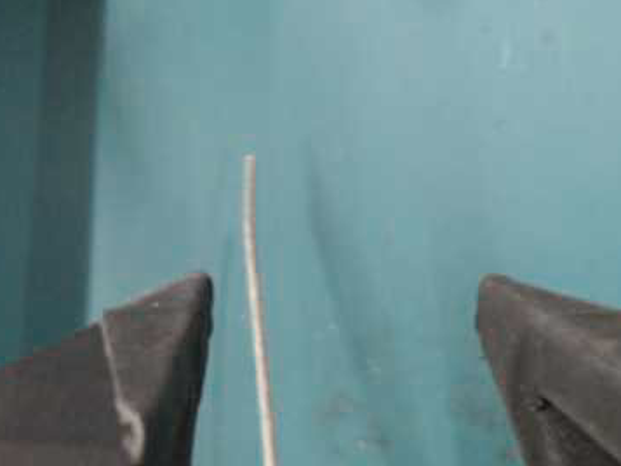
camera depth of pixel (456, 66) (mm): 267
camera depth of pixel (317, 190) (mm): 254
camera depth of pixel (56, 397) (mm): 93
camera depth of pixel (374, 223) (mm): 251
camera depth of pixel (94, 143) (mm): 258
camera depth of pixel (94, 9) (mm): 272
